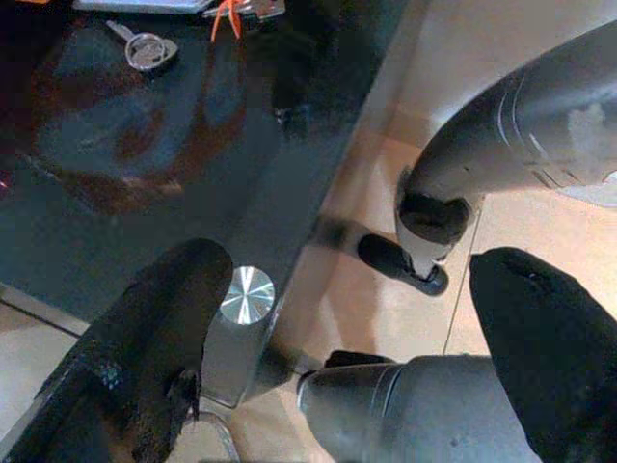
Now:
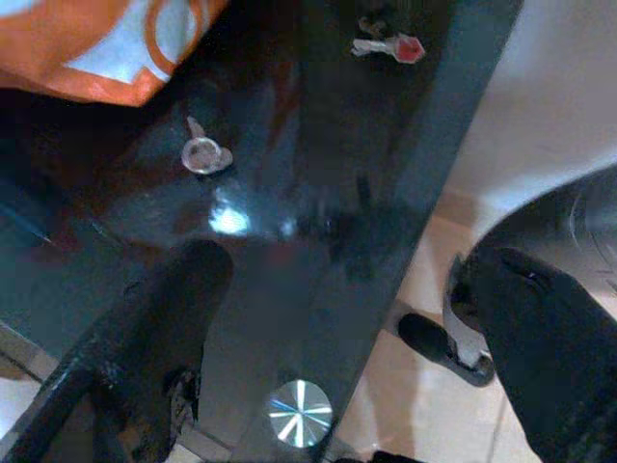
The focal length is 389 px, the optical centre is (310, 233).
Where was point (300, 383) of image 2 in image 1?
[244, 269]
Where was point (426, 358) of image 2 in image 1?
[385, 275]
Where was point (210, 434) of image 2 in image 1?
hidden
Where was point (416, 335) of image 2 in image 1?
[375, 255]
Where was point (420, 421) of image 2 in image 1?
[381, 331]
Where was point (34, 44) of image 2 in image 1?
out of view
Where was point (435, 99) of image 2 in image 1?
out of view
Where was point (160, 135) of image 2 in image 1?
[80, 41]
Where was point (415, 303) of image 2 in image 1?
[372, 224]
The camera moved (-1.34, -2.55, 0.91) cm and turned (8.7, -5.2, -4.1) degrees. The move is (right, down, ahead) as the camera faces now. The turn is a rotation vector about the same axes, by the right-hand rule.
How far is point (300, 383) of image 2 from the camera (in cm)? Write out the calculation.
Same point in image 1: (244, 269)
Lens distortion: small
Corrected for the turn = (244, 269) rotated by (-8.7, 5.2, 4.1) degrees = (274, 325)
Parallax in y = 325 - 383 = -58 px
Pixels from centre = 325 - 233 = 92 px
Depth = (focal length * move down - pixels from centre * move ahead) / parallax = (389 * (-2.55) - 92 * 0.91) / (-58) = (-991.95 - 83.72) / (-58) = -1075.67 / (-58) = 18.5 cm
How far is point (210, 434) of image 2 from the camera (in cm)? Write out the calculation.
Same point in image 1: hidden, so can't triangulate
Depth ~ 18.7 cm
